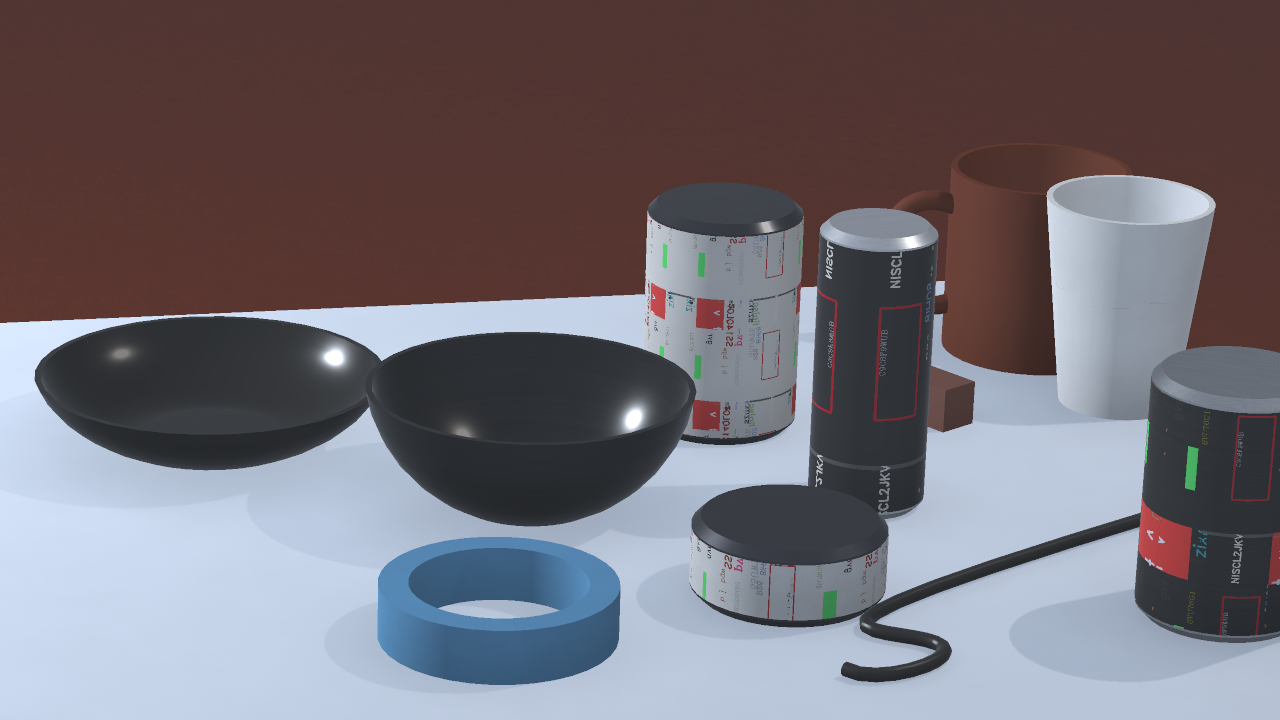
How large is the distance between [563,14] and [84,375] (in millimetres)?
3892

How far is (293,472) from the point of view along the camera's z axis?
72.32 inches

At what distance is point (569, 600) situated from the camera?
168.8 cm

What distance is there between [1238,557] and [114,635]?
0.47m

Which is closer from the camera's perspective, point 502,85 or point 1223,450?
point 1223,450

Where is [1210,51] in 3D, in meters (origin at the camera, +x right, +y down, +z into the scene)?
(0.812, -0.439, 5.659)

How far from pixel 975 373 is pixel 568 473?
1.076 feet

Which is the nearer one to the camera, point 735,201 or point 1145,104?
point 735,201

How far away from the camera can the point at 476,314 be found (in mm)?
2056

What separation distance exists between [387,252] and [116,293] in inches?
13.61

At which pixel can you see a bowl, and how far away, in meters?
(208, 389), 1.917 meters

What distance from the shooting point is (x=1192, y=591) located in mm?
1675

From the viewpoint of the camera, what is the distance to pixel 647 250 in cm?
188.4

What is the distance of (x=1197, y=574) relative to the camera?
1.67 m

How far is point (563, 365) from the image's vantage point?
1.86 meters

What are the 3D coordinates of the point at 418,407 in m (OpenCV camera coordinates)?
(-0.102, 0.022, 1.836)

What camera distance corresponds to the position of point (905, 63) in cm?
554.8

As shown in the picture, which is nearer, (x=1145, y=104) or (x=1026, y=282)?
(x=1026, y=282)
